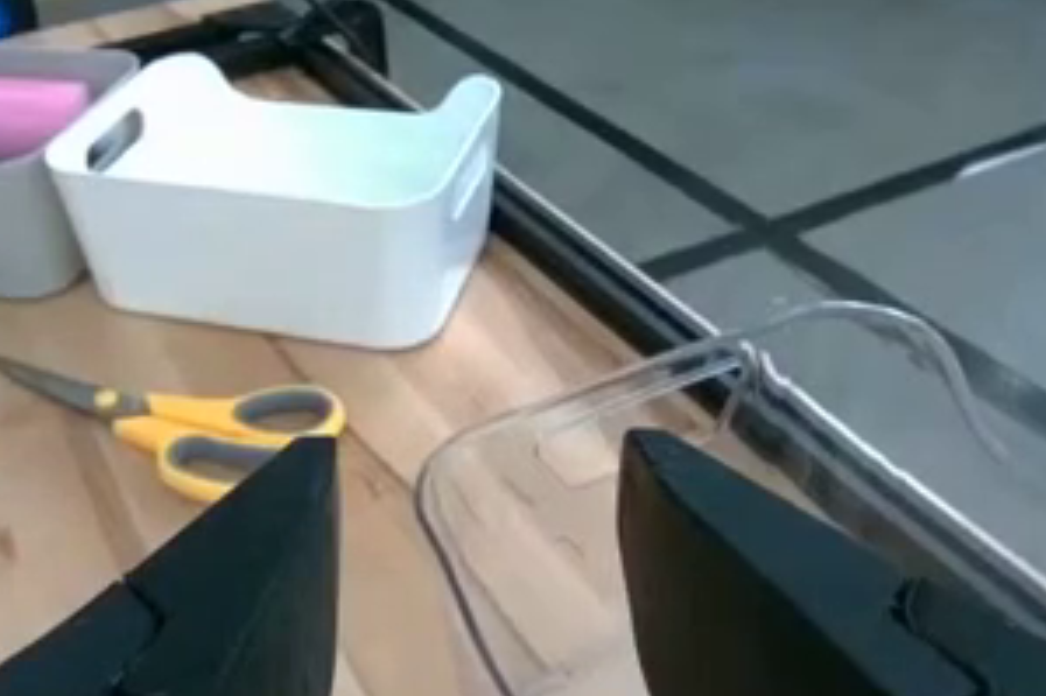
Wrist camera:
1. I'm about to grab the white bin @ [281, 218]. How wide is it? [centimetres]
19.9cm
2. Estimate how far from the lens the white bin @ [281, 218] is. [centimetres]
49.5cm
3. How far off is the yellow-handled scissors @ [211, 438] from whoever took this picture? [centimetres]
46.7cm
